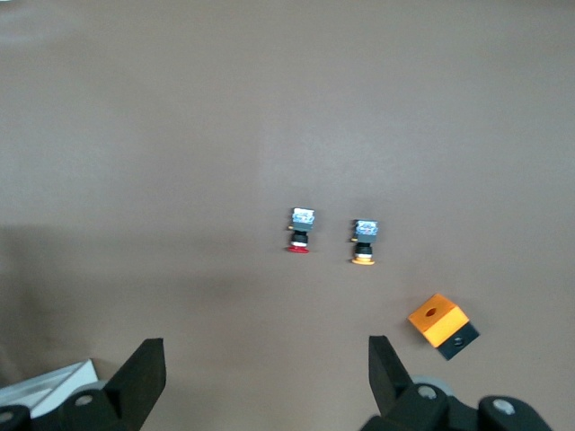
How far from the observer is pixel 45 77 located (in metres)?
0.596

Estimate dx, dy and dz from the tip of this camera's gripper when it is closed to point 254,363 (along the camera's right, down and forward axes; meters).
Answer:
(-0.054, 0.211, 0.476)

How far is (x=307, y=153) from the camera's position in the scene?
2.012 feet

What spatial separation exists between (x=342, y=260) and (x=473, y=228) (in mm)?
246

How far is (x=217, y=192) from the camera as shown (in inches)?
24.27

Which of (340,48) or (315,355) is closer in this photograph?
(340,48)

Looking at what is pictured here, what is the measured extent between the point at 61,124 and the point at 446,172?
2.250ft

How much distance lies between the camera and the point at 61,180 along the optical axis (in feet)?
2.000

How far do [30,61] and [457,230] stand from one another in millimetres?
807

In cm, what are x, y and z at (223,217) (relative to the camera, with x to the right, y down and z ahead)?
(-11.8, 0.2, 62.0)

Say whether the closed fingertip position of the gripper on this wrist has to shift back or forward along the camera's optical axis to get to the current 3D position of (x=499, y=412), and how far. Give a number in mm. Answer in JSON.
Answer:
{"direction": "back", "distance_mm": 71}

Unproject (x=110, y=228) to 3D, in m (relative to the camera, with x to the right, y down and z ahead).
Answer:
(-0.319, 0.021, 0.618)

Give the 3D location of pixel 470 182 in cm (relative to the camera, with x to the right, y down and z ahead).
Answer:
(32.5, -6.1, 62.2)

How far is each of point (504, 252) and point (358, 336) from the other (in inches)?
12.17

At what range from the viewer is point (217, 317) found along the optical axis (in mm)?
632

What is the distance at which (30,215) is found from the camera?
0.613 meters

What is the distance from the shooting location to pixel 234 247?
0.624 m

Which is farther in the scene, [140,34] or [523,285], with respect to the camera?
[523,285]

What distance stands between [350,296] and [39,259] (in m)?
0.565

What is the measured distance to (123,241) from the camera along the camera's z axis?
2.033 ft

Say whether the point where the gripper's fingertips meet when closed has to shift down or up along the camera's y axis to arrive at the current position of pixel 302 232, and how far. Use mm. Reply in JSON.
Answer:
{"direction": "up", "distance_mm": 33}

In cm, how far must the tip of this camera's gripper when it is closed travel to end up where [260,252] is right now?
46.4

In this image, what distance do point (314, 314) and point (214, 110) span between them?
0.406m

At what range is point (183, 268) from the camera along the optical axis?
2.050 ft
